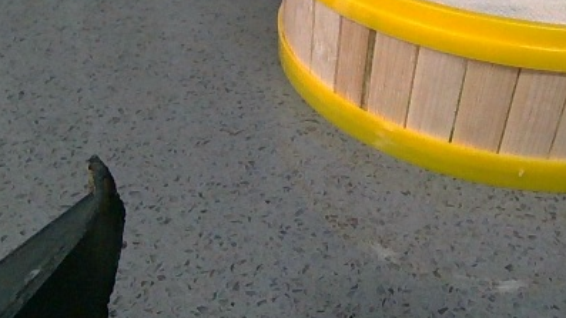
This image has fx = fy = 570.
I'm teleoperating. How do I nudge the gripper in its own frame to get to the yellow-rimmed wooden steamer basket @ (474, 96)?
Right: 5.1 cm; down: 3.5 cm; forward: 9.5 cm

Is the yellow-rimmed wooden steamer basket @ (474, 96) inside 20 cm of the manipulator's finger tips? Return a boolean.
True

